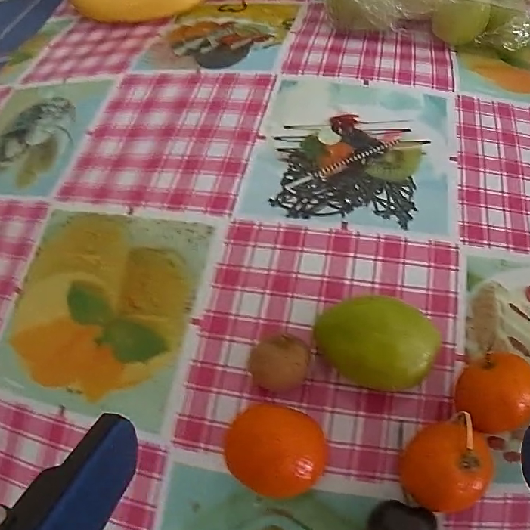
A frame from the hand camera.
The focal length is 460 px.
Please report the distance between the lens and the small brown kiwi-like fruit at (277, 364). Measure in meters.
0.187 m.
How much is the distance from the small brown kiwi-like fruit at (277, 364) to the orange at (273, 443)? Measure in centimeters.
My estimate is 3.7 cm.
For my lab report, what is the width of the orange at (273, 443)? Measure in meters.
Probably around 0.039 m.
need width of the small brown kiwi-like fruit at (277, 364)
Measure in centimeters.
Roughly 2.5 cm.
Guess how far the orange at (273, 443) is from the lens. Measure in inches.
Close to 6.3 in.
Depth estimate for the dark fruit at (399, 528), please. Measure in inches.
Depth: 6.3 in.
